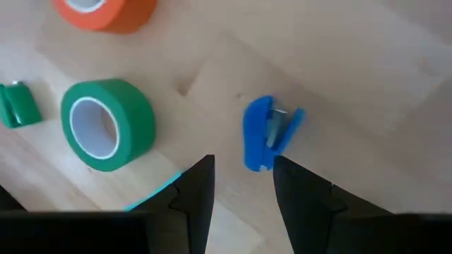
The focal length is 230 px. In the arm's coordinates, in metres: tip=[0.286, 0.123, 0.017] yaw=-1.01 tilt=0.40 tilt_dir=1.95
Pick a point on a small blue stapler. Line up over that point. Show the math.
Small blue stapler: pixel (267, 132)
Spot straight below the gripper: (254, 155)
Gap right in the image ≈ 0.005 m
Gap up in the image ≈ 0.012 m
Image right, in the arm's axes = (cos(yaw), sin(yaw)) = (cos(-1.01), sin(-1.01)) = (0.532, -0.847)
Image up, in the arm's axes = (-sin(yaw), cos(yaw)) = (0.847, 0.532)
Move = gap right × image right + gap up × image up = 0.005 × (0.532, -0.847) + 0.012 × (0.847, 0.532) = (0.013, 0.002) m
Goal = tip + move = (0.286, 0.123) + (0.013, 0.002) = (0.299, 0.125) m
Length of the move = √(0.013² + 0.002²) = 0.013 m
Lined up to begin with (within 0.02 m)? 0.013 < 0.02, so yes
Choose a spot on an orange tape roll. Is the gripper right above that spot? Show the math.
Orange tape roll: pixel (106, 13)
Spot straight below the gripper: (254, 155)
Gap right in the image ≈ -0.082 m
Gap up in the image ≈ 0.072 m
Image right, in the arm's axes = (cos(yaw), sin(yaw)) = (cos(-1.01), sin(-1.01)) = (0.532, -0.847)
Image up, in the arm's axes = (-sin(yaw), cos(yaw)) = (0.847, 0.532)
Move = gap right × image right + gap up × image up = -0.082 × (0.532, -0.847) + 0.072 × (0.847, 0.532) = (0.017, 0.108) m
Goal = tip + move = (0.286, 0.123) + (0.017, 0.108) = (0.303, 0.231) m
Length of the move = √(0.017² + 0.108²) = 0.109 m
Lined up (within 0.02 m)? 0.109 ≥ 0.02, so no
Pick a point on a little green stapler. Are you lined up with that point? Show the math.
Little green stapler: pixel (18, 104)
Spot straight below the gripper: (254, 155)
Gap right in the image ≈ -0.204 m
Gap up in the image ≈ 0.011 m
Image right, in the arm's axes = (cos(yaw), sin(yaw)) = (cos(-1.01), sin(-1.01)) = (0.532, -0.847)
Image up, in the arm's axes = (-sin(yaw), cos(yaw)) = (0.847, 0.532)
Move = gap right × image right + gap up × image up = -0.204 × (0.532, -0.847) + 0.011 × (0.847, 0.532) = (-0.099, 0.179) m
Goal = tip + move = (0.286, 0.123) + (-0.099, 0.179) = (0.187, 0.302) m
Length of the move = √((-0.099)² + 0.179²) = 0.205 m
Lined up (within 0.02 m)? 0.205 ≥ 0.02, so no
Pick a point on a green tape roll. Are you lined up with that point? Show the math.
Green tape roll: pixel (106, 123)
Spot straight below the gripper: (254, 155)
Gap right in the image ≈ -0.113 m
Gap up in the image ≈ 0.002 m
Image right, in the arm's axes = (cos(yaw), sin(yaw)) = (cos(-1.01), sin(-1.01)) = (0.532, -0.847)
Image up, in the arm's axes = (-sin(yaw), cos(yaw)) = (0.847, 0.532)
Move = gap right × image right + gap up × image up = -0.113 × (0.532, -0.847) + 0.002 × (0.847, 0.532) = (-0.058, 0.097) m
Goal = tip + move = (0.286, 0.123) + (-0.058, 0.097) = (0.228, 0.220) m
Length of the move = √((-0.058)² + 0.097²) = 0.113 m
Lined up (within 0.02 m)? 0.113 ≥ 0.02, so no
